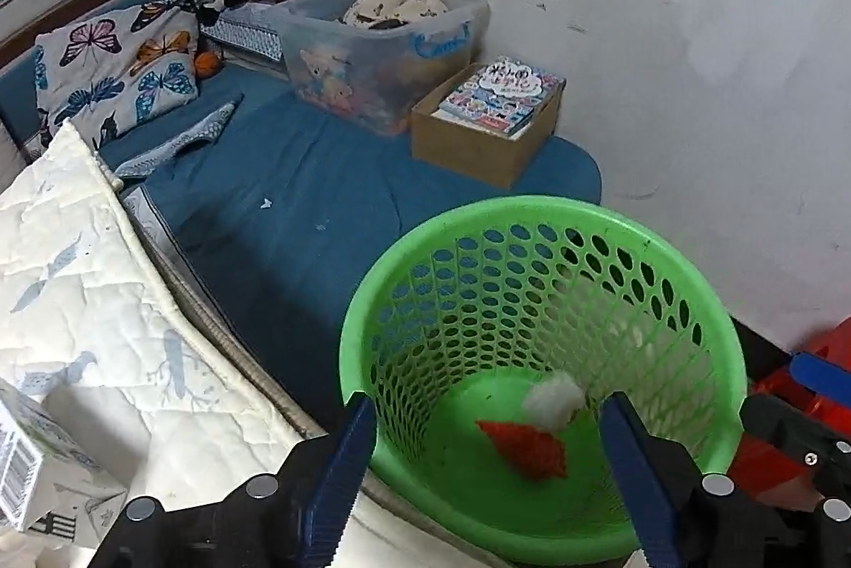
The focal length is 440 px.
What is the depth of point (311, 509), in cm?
7.0
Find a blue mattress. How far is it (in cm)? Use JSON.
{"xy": [315, 188], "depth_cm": 74.5}
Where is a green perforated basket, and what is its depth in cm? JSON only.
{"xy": [537, 211], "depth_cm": 35.2}
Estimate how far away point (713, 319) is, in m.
0.293
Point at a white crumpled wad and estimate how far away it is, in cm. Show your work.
Pixel: (555, 400)
Edge pixels: (532, 426), (573, 378)
Span in the image = √((573 − 532)² + (426 − 378)²) = 63 px
True span ≈ 7.0 cm
Depth = focal length × true span ÷ span in the image = 440 × 7.0 ÷ 63 = 48.9 cm
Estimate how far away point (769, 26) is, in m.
0.515
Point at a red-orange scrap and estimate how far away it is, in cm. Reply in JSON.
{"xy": [530, 447], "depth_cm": 43.9}
